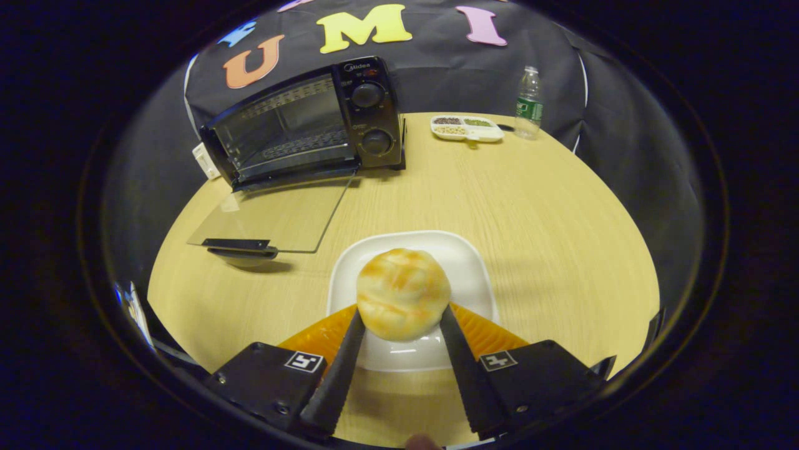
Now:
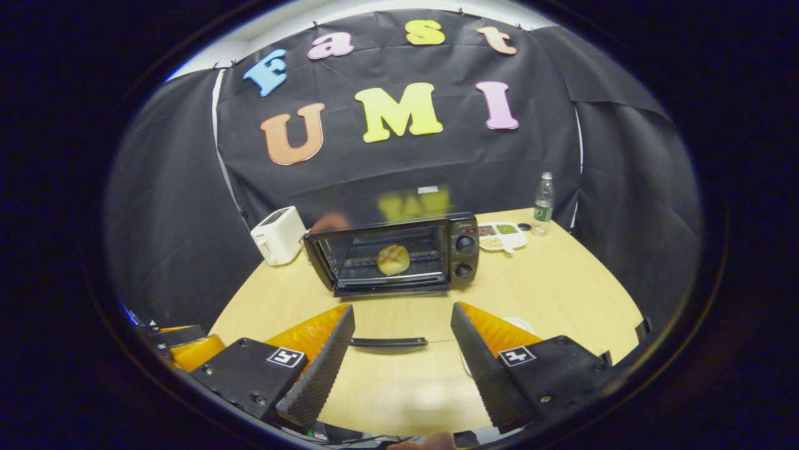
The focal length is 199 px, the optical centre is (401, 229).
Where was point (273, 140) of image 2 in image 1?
[232, 72]
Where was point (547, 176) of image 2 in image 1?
[531, 69]
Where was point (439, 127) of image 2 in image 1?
[408, 36]
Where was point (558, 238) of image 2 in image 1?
[551, 147]
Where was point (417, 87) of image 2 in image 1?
[385, 7]
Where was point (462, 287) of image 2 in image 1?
[386, 176]
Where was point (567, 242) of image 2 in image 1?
[561, 152]
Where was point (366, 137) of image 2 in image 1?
[322, 50]
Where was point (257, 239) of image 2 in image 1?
[202, 158]
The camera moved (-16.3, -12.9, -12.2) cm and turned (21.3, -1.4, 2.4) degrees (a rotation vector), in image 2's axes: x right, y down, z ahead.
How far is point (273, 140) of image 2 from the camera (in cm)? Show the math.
Same point in image 1: (232, 72)
Lens distortion: too large to triangulate
Depth by eye ≈ 68.1 cm
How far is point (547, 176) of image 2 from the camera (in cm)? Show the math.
Same point in image 1: (531, 69)
Lens distortion: too large to triangulate
Depth by eye ≈ 45.6 cm
